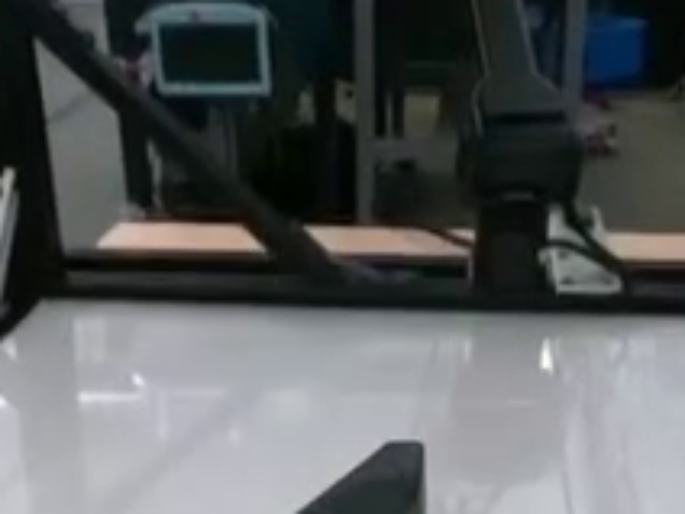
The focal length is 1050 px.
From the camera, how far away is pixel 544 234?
76.8cm

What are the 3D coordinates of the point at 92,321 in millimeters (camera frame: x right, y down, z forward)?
(-177, 47, 775)

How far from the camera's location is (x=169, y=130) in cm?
75.7

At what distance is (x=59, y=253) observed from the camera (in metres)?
0.82

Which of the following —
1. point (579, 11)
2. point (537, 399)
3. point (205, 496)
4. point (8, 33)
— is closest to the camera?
point (205, 496)

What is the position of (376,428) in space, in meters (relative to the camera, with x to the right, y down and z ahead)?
(0.021, 0.102, 0.622)

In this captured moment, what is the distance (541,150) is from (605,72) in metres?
3.52

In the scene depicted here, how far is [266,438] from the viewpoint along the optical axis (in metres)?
0.61

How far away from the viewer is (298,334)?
0.75 m

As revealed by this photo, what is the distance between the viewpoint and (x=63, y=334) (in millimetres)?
758

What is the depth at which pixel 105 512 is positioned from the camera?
552mm

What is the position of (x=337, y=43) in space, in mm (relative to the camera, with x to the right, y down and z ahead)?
(-4, -564, 2836)

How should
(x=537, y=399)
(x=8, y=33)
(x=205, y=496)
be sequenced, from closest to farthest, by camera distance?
(x=205, y=496) → (x=537, y=399) → (x=8, y=33)

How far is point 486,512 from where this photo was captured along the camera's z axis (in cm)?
53.6

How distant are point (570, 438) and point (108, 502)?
0.26 m

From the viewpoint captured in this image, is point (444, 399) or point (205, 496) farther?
point (444, 399)

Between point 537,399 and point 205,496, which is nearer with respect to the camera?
point 205,496

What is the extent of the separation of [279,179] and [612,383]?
2.45 m

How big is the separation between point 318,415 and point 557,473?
15.1cm

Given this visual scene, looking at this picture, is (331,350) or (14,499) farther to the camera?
(331,350)

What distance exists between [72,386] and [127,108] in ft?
0.66

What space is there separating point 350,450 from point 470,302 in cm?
20.9

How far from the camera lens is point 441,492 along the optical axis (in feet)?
1.82
